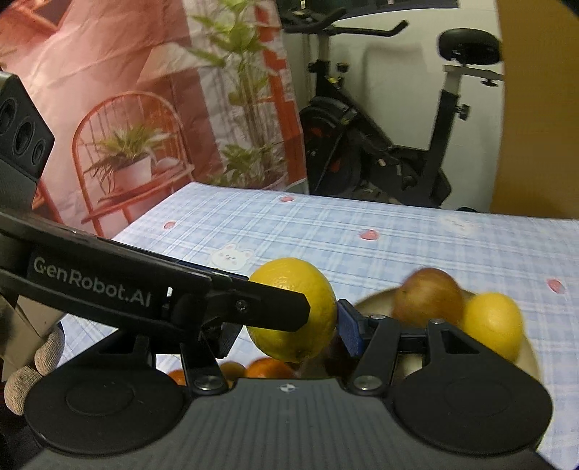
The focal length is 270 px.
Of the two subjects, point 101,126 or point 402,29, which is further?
point 402,29

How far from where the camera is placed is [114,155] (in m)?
0.73

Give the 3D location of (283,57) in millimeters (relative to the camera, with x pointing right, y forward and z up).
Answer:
(-17, 927, 745)

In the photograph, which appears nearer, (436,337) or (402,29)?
(436,337)

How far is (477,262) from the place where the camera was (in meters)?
0.26

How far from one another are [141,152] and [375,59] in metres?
1.08

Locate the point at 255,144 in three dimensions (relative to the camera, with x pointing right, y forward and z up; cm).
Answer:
(-12.7, 102.9, 38.1)

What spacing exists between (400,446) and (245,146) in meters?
1.07

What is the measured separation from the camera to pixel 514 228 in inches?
11.57

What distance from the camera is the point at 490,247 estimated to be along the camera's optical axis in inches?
10.90

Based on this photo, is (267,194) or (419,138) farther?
(419,138)

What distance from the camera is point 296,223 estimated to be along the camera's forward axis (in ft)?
1.30

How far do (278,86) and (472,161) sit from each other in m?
0.86

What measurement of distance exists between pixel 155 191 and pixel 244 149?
0.38m

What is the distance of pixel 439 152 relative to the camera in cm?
77.2

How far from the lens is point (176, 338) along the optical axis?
0.06m

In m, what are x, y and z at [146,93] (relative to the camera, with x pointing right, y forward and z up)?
(-0.465, 0.714, 0.483)

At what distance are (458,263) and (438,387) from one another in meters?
0.28

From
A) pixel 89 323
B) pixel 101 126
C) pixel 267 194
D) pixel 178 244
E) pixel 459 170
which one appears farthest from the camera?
pixel 459 170

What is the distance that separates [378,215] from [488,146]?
86.1cm

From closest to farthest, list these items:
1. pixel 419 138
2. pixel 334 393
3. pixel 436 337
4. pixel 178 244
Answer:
pixel 334 393 → pixel 436 337 → pixel 178 244 → pixel 419 138

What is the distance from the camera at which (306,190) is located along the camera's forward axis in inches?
50.74

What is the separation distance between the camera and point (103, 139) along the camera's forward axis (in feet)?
2.27
